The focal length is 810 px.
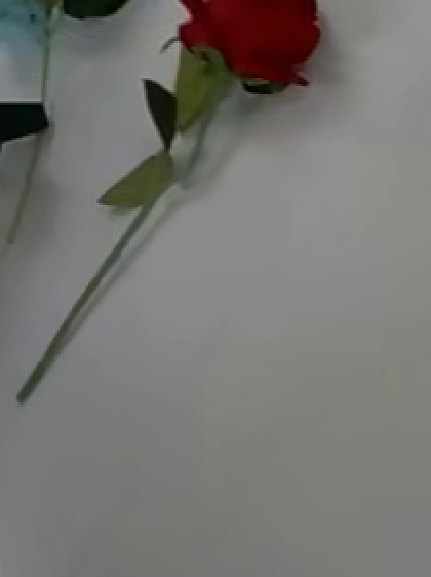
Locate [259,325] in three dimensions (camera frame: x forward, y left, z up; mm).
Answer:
(441, -24, -20)

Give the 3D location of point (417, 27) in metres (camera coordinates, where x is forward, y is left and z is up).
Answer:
(0.451, -0.115, 0.148)

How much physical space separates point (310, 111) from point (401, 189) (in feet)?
0.28

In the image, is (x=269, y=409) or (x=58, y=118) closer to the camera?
(x=269, y=409)

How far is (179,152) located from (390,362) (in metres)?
0.21

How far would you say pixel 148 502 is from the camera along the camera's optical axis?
44.2 centimetres

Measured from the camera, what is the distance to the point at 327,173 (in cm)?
45.1

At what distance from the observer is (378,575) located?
1.171 feet

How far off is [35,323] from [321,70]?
251 mm

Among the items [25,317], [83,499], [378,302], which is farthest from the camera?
[25,317]

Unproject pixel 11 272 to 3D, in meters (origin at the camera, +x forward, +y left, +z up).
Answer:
(0.585, 0.148, 0.012)

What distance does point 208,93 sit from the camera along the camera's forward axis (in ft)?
1.69

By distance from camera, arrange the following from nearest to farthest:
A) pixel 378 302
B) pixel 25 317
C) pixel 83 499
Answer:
pixel 378 302 → pixel 83 499 → pixel 25 317

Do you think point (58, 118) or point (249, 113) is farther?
point (58, 118)

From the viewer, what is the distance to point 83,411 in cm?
49.3

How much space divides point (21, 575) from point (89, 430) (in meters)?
0.09

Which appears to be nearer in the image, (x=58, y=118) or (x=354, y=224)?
(x=354, y=224)

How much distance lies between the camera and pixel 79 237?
0.56 m

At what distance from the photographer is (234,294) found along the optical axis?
45.9cm

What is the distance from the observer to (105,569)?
0.44m

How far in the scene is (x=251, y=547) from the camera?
1.303 ft

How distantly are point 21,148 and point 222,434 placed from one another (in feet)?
1.05

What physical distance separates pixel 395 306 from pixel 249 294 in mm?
89
